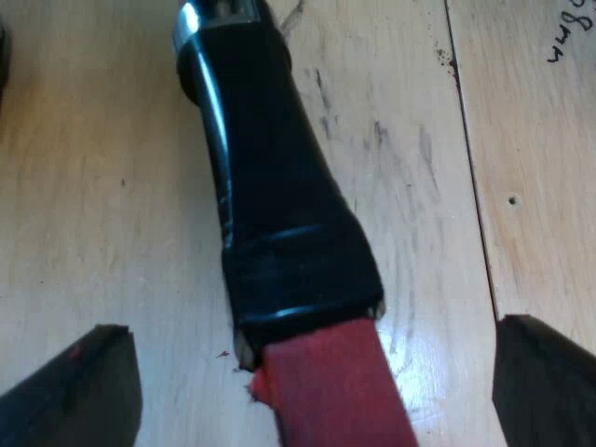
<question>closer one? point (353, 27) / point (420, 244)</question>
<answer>Point (420, 244)</answer>
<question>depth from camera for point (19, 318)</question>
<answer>0.269m</answer>
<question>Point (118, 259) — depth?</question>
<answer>0.276m</answer>
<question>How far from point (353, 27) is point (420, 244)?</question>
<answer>0.130m</answer>
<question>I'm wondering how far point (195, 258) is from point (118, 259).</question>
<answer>0.037m</answer>
